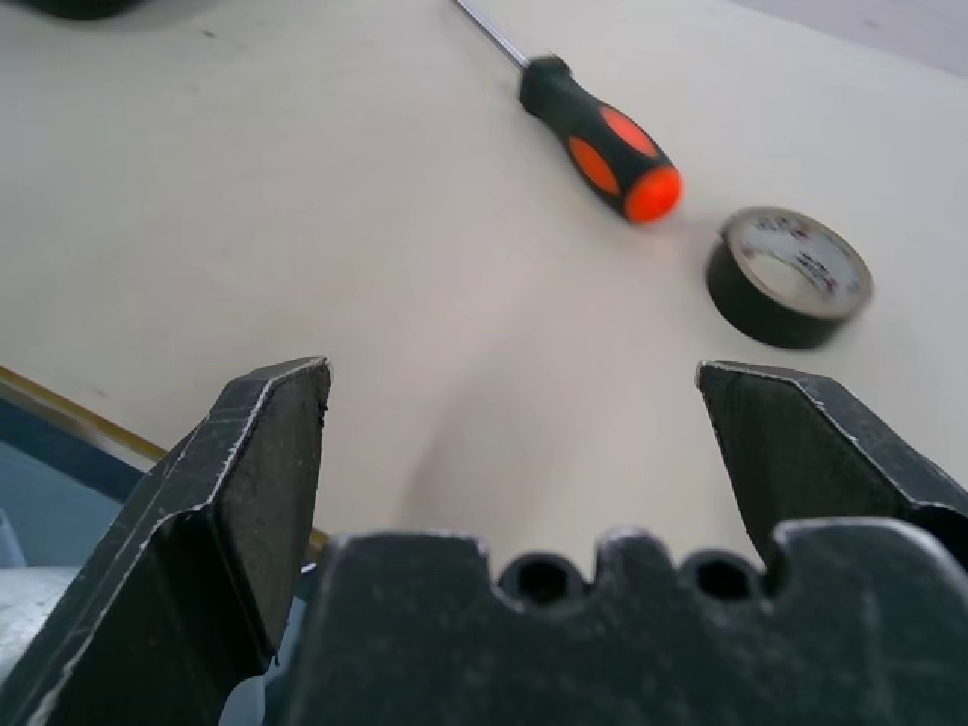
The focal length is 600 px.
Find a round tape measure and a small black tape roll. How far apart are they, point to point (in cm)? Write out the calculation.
Round tape measure: pixel (784, 279), depth ≈ 20.8 cm
Small black tape roll: pixel (758, 313), depth ≈ 19.5 cm
Difference in the image plane ≈ 2.0 cm
Depth difference = 20.8 − 19.5 = 1.3 cm
Distance = √(difference in the image plane² + depth difference²) = √(2.0² + 1.3²) = 2.4 cm
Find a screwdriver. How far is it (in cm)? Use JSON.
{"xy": [616, 158], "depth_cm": 22.2}
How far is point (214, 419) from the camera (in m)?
0.071
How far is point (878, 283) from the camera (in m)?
0.223
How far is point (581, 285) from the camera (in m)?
0.197
